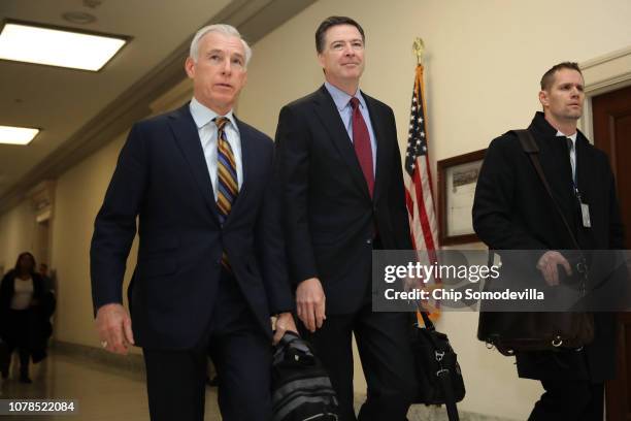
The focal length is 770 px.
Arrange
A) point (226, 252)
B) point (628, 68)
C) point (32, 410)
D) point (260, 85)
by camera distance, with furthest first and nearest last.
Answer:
point (260, 85) > point (32, 410) > point (628, 68) > point (226, 252)

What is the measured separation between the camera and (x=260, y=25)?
8547 mm

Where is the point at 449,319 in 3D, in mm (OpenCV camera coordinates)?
(1014, 826, 5816)

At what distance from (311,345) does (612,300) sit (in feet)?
4.55

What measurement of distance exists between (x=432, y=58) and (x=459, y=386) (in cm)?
362

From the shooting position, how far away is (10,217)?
23594 millimetres

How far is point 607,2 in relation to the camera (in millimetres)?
4602

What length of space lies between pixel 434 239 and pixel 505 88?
3.97ft

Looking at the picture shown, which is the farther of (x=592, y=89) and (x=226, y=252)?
(x=592, y=89)

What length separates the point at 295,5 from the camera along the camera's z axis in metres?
7.95

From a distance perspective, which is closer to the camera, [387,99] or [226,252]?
[226,252]

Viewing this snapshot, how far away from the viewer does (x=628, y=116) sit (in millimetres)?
4656

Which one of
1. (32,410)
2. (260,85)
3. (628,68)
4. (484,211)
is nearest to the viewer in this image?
(484,211)

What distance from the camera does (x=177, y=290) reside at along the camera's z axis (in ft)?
7.97

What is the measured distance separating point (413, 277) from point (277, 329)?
0.68m

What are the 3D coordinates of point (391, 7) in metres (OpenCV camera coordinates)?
(0.66, -1.75, 6.62)

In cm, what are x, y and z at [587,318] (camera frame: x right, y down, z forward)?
(111, 44, 314)

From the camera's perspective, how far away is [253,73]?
911 centimetres

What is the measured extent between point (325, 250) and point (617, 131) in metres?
2.59

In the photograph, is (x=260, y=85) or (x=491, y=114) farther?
(x=260, y=85)

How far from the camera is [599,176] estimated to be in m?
3.55

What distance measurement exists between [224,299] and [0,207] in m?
23.7

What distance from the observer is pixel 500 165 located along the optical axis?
3525 millimetres
